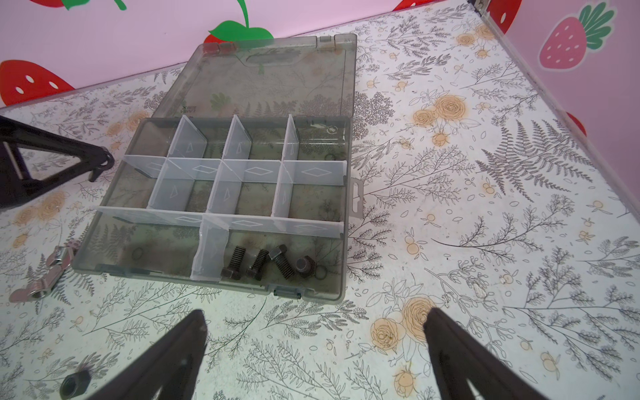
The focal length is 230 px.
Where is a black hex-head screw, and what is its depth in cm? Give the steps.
Pixel: (276, 254)
Opposite edges: (275, 248), (293, 273)
Span in pixels = √((293 − 275)² + (273 − 248)²) = 31 px
Physical span ≈ 3.4 cm
Distance = focal length × physical span / span in pixels = 230 × 3.4 / 31 = 25.2 cm
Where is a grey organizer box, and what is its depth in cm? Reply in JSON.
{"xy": [223, 181], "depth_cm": 26.6}
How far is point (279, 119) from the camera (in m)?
0.288
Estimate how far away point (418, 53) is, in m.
0.371
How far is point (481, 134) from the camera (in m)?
0.299
